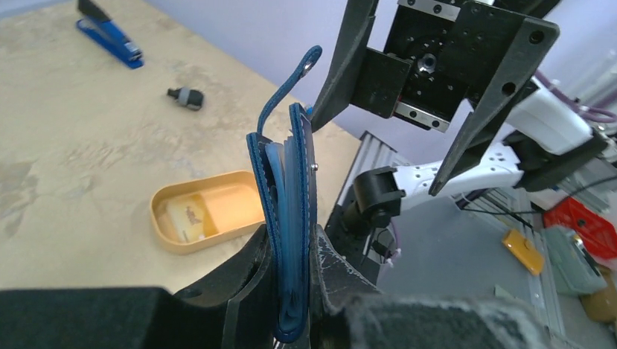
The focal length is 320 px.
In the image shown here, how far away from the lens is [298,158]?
10.8 cm

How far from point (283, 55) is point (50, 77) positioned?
46.3 cm

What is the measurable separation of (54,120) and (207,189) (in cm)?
26.2

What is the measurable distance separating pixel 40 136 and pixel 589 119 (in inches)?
31.88

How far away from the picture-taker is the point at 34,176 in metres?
0.45

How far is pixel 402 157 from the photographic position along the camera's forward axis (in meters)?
0.84

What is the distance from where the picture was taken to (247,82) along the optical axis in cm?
76.5

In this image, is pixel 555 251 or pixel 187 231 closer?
pixel 187 231

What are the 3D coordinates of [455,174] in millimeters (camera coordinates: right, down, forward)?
(95, 0, 206)

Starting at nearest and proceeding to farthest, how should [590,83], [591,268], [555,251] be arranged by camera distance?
1. [590,83]
2. [591,268]
3. [555,251]

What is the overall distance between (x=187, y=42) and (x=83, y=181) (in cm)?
43.6

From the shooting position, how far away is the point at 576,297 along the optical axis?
7.112 ft

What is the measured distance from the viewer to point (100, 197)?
46.9 centimetres

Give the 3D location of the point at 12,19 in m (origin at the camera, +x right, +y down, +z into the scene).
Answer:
(-0.544, -0.284, 0.590)

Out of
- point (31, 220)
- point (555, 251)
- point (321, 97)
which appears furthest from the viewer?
point (555, 251)

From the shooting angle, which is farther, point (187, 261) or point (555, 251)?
point (555, 251)

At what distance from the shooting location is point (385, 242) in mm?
627

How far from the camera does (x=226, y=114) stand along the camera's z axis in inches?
26.61

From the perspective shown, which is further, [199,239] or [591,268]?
[591,268]

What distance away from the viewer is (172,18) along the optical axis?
2.628 ft

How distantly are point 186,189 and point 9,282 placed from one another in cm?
23.2

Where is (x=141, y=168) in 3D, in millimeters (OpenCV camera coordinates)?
(-273, -10, 523)

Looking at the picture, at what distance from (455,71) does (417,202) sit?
32.4 cm
